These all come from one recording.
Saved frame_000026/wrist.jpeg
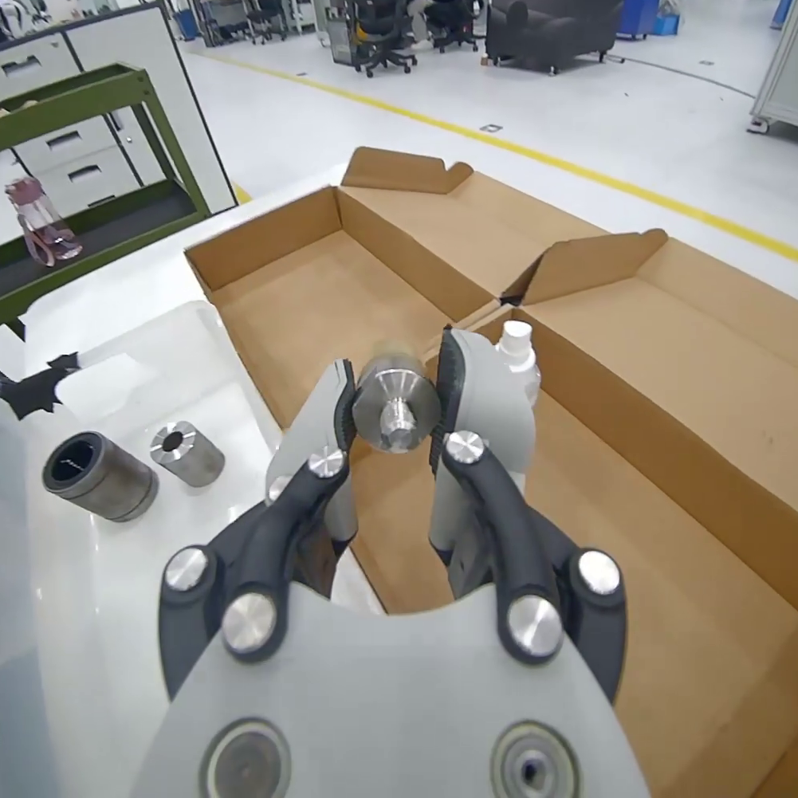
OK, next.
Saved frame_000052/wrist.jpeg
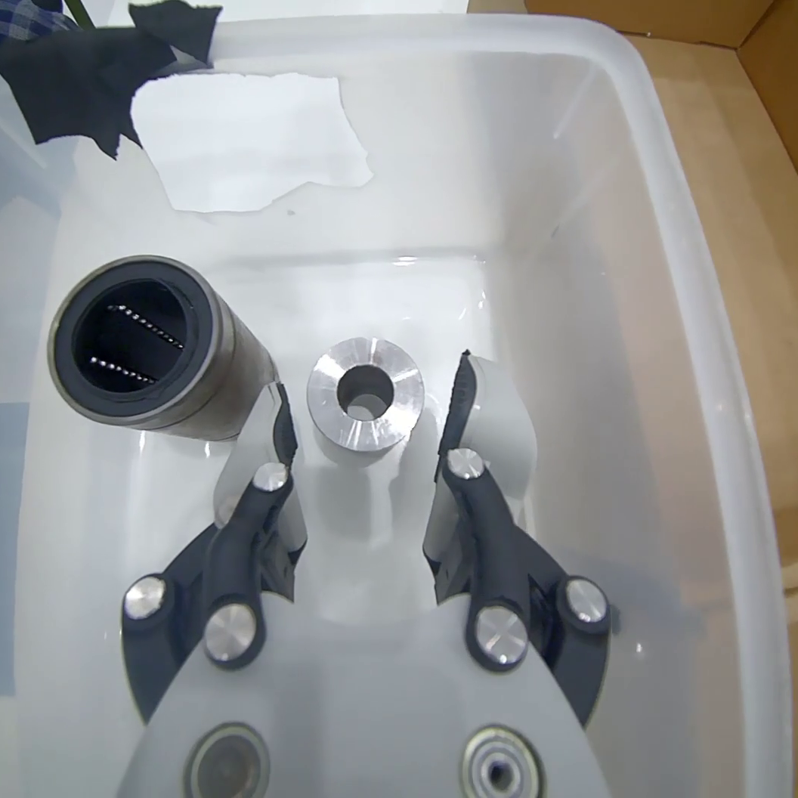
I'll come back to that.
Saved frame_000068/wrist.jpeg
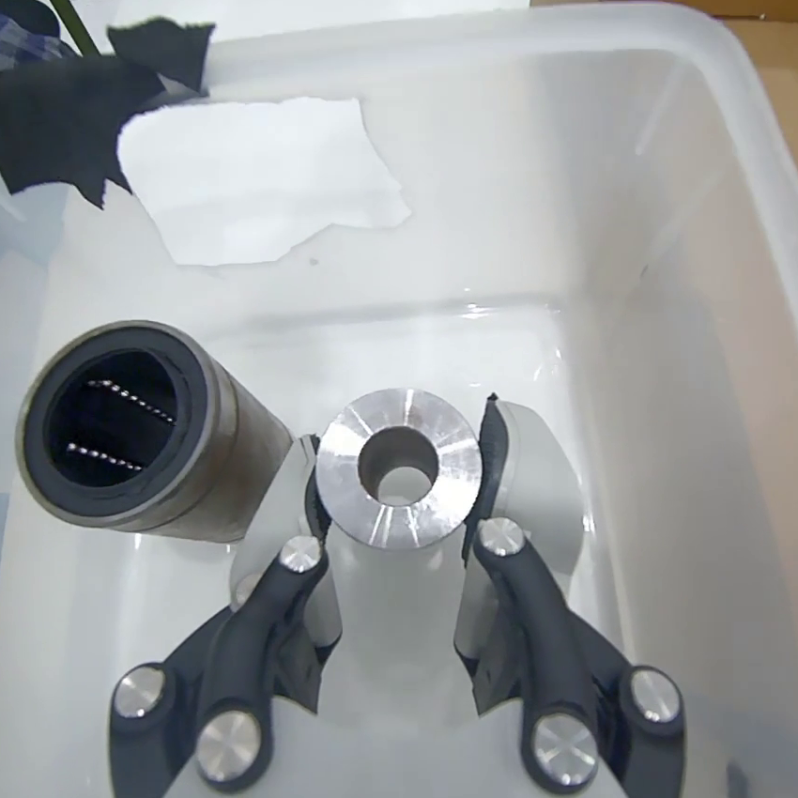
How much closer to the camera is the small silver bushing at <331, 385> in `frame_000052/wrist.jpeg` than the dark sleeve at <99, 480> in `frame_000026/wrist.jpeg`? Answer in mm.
162 millimetres.
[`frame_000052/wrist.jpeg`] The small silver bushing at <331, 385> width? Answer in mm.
38 millimetres.
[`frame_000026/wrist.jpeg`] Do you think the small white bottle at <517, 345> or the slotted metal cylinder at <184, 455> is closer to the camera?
The small white bottle.
